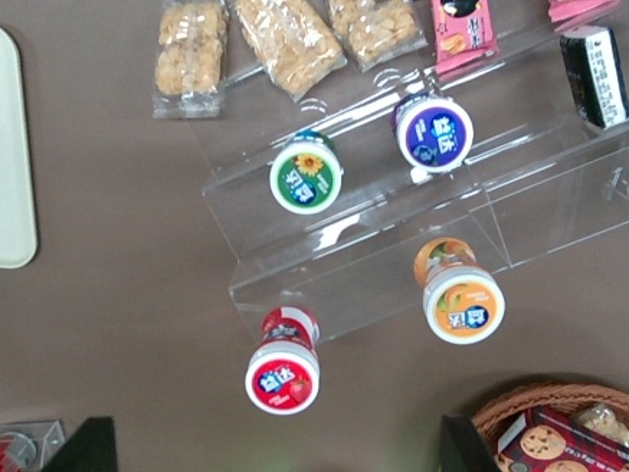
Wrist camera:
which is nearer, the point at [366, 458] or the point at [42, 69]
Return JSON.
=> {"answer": "point at [42, 69]"}
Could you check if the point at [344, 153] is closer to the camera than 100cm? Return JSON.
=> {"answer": true}
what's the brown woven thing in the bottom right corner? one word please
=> basket
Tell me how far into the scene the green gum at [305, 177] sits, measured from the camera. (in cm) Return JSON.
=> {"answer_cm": 43}
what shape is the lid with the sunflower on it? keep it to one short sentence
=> it's round.
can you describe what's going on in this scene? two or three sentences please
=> a clear plastic tiered rack sits on a brownish-grey surface, with a few small white-lidded containers on and in front of it. packaged snacks are lined up along the top, and part of a basket with more snacks shows at the lower right. dark gripper fingers poke in at the bottom edge.
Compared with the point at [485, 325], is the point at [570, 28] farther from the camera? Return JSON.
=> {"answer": true}
